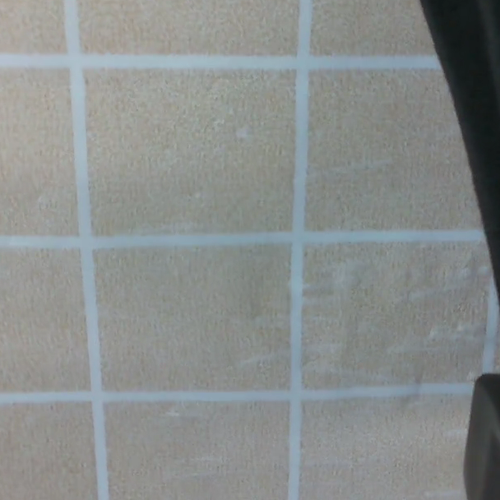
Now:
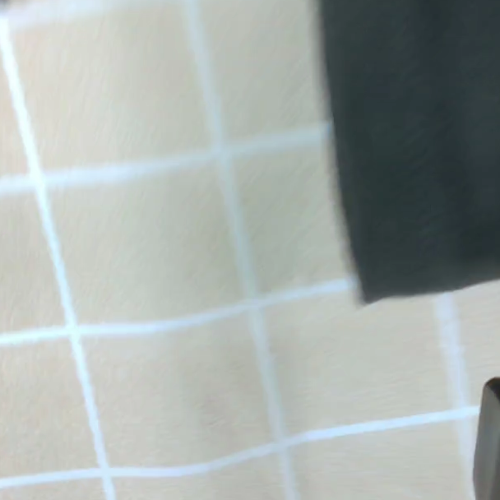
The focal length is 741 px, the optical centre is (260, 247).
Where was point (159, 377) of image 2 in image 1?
out of view
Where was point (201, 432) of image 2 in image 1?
out of view
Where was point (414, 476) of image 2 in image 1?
out of view
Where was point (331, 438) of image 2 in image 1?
out of view
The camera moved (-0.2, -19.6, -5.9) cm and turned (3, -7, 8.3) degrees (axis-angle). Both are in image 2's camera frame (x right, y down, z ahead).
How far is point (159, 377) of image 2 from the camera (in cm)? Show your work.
In image 1: out of view, so can't triangulate
Depth by eye ~ 18.2 cm
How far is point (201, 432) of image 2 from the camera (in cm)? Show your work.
In image 1: out of view, so can't triangulate
Depth by eye ~ 18.6 cm
